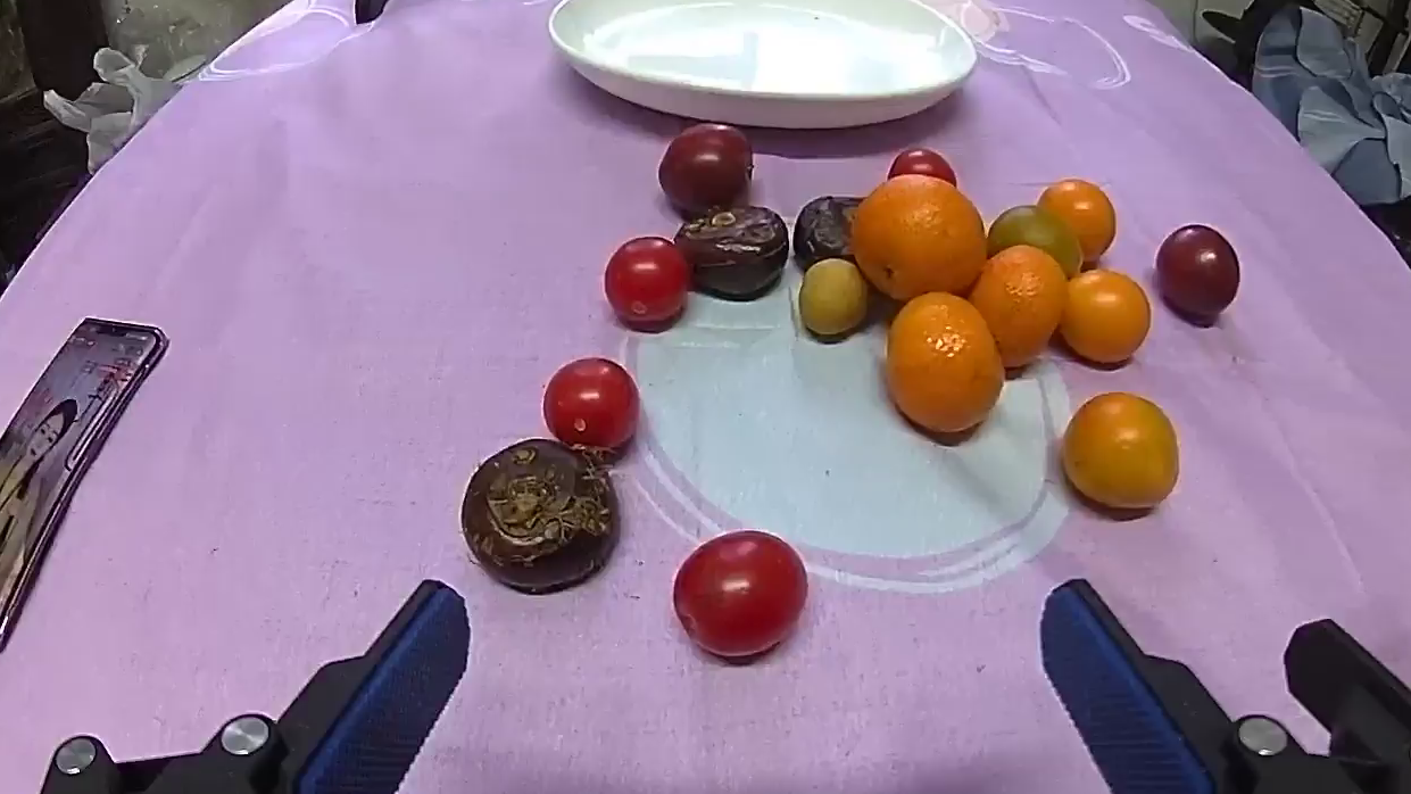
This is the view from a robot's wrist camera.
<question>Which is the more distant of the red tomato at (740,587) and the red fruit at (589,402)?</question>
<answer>red fruit</answer>
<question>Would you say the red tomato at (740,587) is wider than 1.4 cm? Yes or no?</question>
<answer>yes</answer>
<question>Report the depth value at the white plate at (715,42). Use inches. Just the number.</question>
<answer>16.3</answer>
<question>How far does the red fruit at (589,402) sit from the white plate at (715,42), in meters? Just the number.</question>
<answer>0.319</answer>
